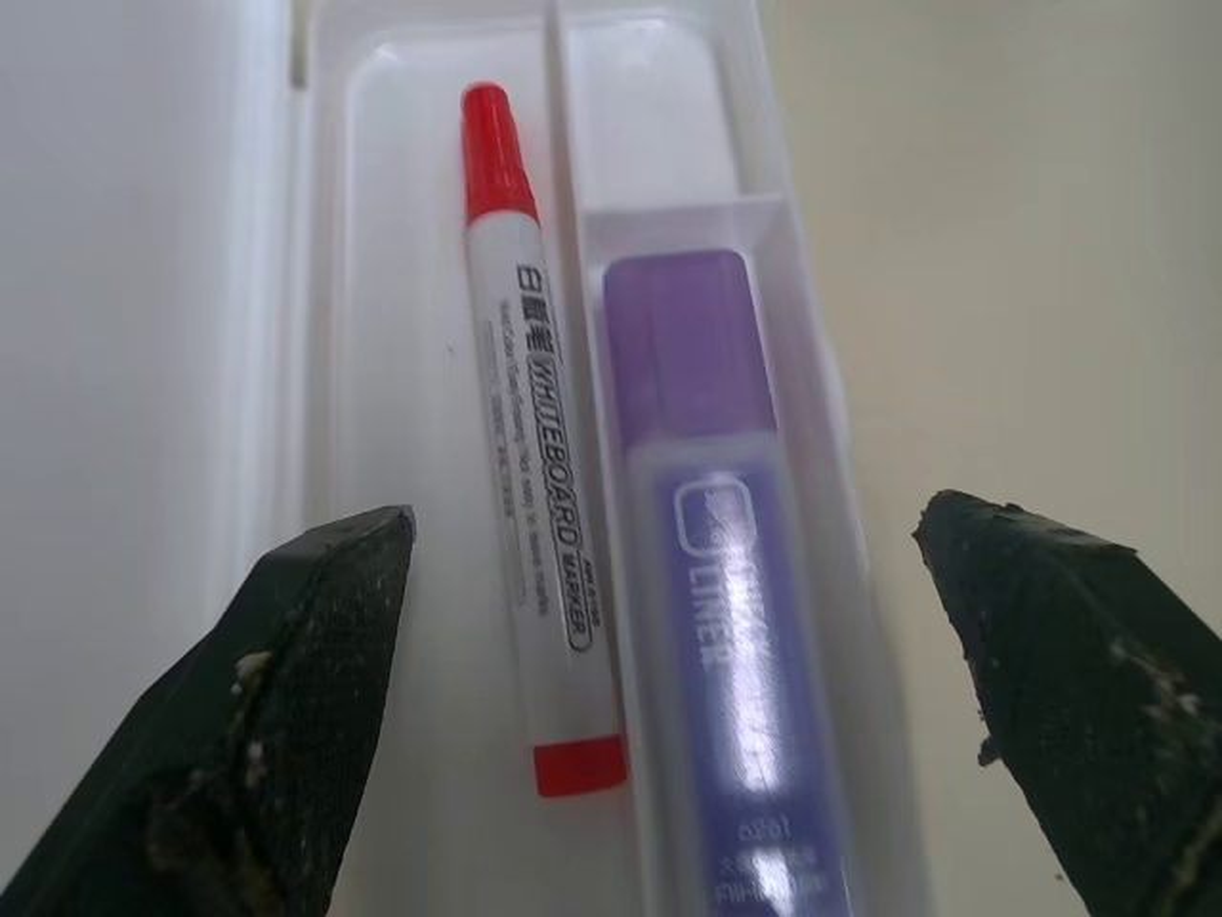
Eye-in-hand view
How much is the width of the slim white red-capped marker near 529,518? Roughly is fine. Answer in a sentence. Measured across, the slim white red-capped marker near 529,518 comes to 15 mm.
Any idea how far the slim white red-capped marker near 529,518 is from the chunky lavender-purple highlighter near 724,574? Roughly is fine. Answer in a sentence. The actual distance between the slim white red-capped marker near 529,518 and the chunky lavender-purple highlighter near 724,574 is close to 35 mm.
